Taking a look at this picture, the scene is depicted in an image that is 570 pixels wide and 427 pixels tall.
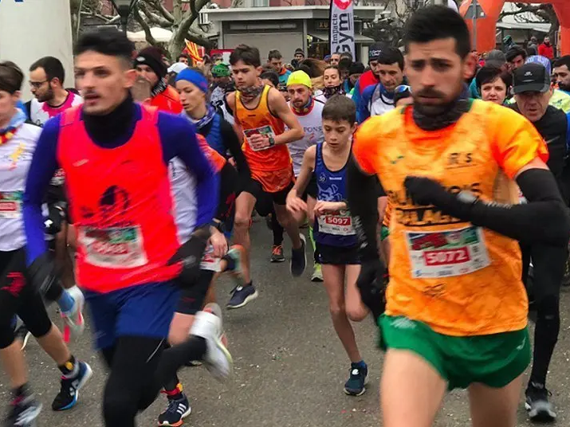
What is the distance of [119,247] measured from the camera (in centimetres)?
316

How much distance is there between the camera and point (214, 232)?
402cm

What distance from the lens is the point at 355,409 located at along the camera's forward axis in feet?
14.6

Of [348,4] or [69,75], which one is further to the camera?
[348,4]

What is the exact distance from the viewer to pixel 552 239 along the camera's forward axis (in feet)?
7.54

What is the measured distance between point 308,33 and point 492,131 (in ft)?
85.7

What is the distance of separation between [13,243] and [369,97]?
160 inches

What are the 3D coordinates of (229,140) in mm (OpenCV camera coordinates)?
(-384, -502, 5539)

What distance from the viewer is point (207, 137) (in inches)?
222

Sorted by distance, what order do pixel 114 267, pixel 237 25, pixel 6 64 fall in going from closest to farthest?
1. pixel 114 267
2. pixel 6 64
3. pixel 237 25

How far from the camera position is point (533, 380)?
429cm

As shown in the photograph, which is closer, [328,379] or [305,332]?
[328,379]

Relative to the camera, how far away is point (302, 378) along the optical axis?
4.96 meters

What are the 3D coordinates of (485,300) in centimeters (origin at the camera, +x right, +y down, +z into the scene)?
(66, 29, 267)

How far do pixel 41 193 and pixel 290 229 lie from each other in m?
4.30

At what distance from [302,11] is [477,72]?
67.8 ft

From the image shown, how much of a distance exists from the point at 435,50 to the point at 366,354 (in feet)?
10.3

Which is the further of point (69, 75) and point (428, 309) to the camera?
point (69, 75)

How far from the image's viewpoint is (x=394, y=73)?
7196 mm

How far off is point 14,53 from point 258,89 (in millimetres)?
3584

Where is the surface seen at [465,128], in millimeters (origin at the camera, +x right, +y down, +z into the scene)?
(583, -274, 2605)

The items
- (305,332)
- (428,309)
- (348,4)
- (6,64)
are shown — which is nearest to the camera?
(428,309)

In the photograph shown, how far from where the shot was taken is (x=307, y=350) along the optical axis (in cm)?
550
